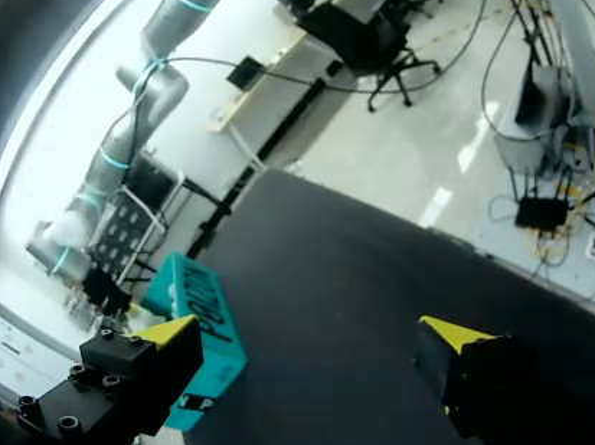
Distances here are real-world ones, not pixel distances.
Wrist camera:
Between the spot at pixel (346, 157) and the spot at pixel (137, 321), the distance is 188 cm.
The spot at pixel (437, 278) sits 38 cm from the camera.
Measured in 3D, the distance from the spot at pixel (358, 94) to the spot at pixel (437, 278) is 263 cm.
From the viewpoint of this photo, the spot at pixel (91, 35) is 218 cm away.
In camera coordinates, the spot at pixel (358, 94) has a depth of 265 cm.
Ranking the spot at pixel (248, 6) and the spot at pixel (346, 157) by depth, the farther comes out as the spot at pixel (248, 6).
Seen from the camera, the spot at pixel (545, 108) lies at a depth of 74 cm.
